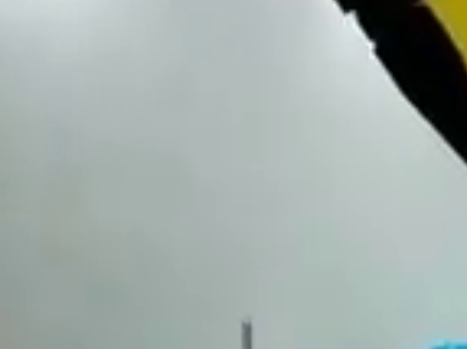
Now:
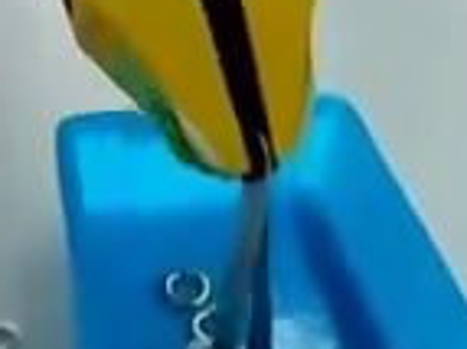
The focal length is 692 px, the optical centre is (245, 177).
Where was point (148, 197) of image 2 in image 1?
out of view
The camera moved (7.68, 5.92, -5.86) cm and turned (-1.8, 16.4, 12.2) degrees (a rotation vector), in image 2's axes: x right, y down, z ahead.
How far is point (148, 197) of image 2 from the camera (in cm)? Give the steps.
In image 1: out of view, so can't triangulate
Depth ≈ 28.7 cm
